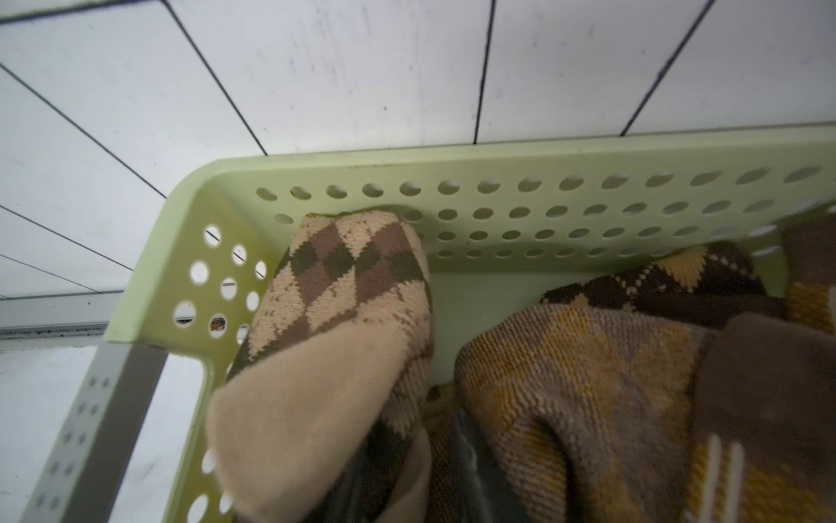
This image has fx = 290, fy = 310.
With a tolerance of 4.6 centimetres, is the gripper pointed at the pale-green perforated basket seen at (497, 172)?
no
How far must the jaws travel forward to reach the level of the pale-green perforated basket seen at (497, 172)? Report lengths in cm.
5 centimetres
